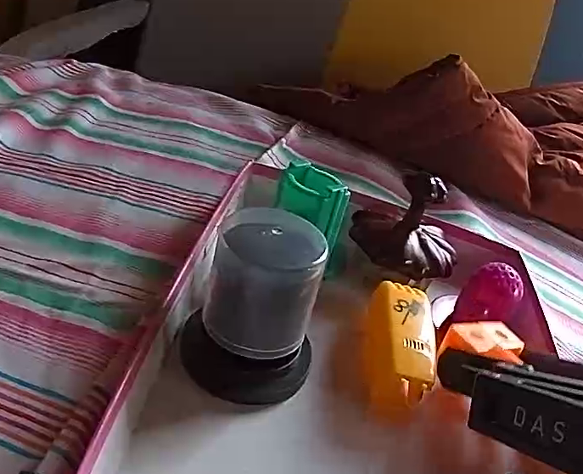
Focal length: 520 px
What distance separates the surface at <497, 121> from the camera?
Around 43.7 cm.

How far does the camera sit from the surface at <77, 217>?
Around 29.3 cm.

I'd like the distance from the camera to the surface at <179, 187>.
Around 34.2 cm.

